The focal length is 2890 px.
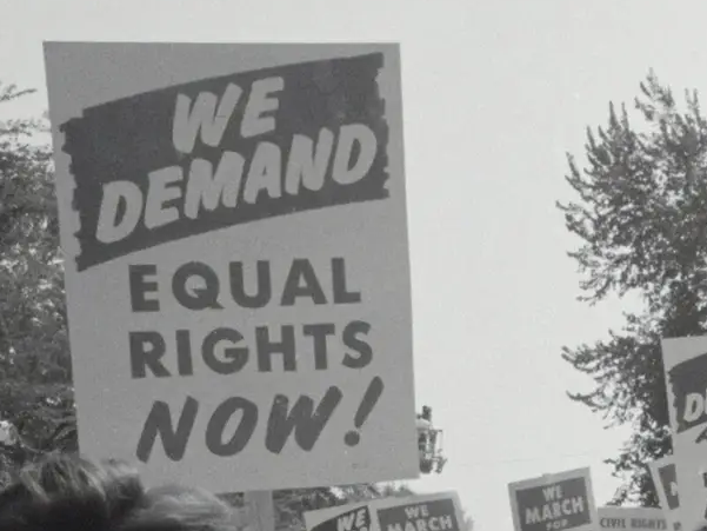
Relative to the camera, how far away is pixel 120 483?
315 cm

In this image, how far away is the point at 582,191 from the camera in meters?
52.9

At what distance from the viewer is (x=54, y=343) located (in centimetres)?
4992

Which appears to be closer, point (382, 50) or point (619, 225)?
point (382, 50)

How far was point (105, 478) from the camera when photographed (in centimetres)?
315

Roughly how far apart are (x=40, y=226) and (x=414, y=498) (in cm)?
2077

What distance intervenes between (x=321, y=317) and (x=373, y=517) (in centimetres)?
1435

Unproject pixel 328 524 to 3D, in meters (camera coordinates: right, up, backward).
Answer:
(-0.20, -2.10, -23.48)

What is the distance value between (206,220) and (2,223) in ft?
103

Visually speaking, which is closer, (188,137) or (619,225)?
(188,137)

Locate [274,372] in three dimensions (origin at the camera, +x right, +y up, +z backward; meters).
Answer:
(-0.25, -0.34, -9.31)

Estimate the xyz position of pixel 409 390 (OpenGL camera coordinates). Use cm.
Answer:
(19, -41, -946)

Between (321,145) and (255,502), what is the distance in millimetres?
1171

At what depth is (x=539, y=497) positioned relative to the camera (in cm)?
2559

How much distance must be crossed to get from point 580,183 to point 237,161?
43.9 meters

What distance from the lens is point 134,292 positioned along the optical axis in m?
9.28

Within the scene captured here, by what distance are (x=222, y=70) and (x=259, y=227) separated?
54 centimetres

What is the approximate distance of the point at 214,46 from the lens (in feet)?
30.7

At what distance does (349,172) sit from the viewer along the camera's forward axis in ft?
30.8

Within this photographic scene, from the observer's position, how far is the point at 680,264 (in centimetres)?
4887
